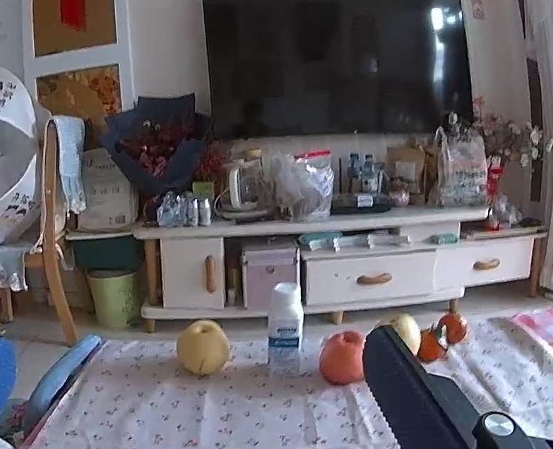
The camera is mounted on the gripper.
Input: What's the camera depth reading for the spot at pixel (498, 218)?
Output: Roughly 1.76 meters from the viewpoint.
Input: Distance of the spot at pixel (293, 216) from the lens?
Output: The depth is 1.63 meters.
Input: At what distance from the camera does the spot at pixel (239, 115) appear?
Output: 1.78 meters or so.
